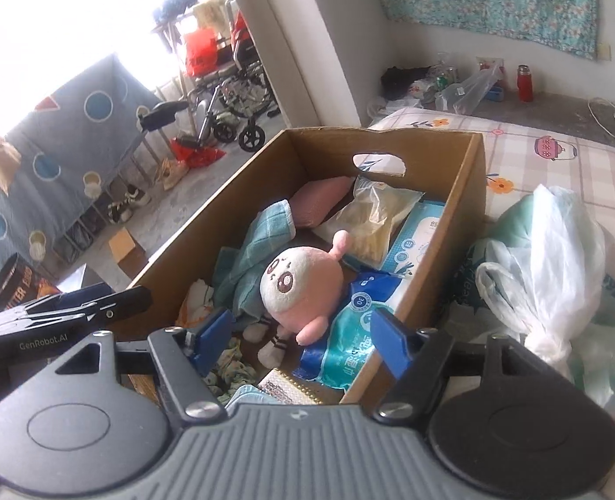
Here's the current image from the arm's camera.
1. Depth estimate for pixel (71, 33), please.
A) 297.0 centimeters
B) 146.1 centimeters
B) 146.1 centimeters
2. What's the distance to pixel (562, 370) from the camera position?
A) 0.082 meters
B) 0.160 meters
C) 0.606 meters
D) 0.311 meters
B) 0.160 meters
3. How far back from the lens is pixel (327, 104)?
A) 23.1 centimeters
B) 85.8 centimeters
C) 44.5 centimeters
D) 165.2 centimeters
D) 165.2 centimeters
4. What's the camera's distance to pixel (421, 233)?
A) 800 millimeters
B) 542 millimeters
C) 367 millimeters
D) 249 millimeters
C) 367 millimeters
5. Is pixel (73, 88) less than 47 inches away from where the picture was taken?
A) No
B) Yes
A) No
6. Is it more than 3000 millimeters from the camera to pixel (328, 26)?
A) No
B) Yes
A) No
